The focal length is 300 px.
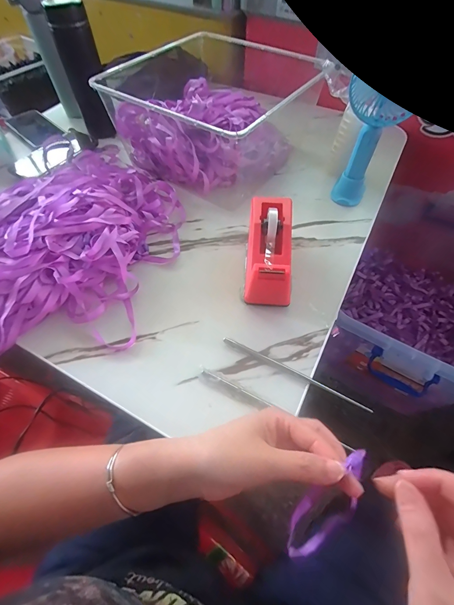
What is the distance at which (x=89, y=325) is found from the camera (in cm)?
38.6

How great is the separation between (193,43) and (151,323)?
571 mm

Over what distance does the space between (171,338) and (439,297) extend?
70.5 cm

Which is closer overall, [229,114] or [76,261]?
[76,261]

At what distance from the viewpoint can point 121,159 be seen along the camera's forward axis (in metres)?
0.598

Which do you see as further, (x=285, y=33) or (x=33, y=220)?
(x=285, y=33)

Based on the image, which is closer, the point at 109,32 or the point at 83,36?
the point at 83,36

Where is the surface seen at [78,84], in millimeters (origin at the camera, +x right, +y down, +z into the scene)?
(-291, -427, 580)

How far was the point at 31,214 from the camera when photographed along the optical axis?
1.378 feet

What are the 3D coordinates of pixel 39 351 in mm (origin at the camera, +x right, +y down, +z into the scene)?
(-232, 61, 368)

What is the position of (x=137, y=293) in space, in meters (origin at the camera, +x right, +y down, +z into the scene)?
(-0.125, -0.013, 0.413)

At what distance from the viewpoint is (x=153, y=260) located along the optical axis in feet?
1.483

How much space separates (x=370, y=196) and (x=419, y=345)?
34.2 centimetres

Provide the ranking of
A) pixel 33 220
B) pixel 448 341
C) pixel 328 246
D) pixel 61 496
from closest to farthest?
pixel 61 496, pixel 33 220, pixel 328 246, pixel 448 341

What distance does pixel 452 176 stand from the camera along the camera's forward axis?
694mm

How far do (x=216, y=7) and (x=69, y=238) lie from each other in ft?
2.342

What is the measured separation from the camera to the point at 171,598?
0.268 metres

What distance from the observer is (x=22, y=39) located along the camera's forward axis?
3.639ft

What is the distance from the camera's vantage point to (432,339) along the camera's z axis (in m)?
0.646

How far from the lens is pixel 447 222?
728 mm

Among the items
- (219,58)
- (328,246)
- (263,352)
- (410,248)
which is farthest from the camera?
(410,248)

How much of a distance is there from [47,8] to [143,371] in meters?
0.615

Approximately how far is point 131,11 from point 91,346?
103.8 cm
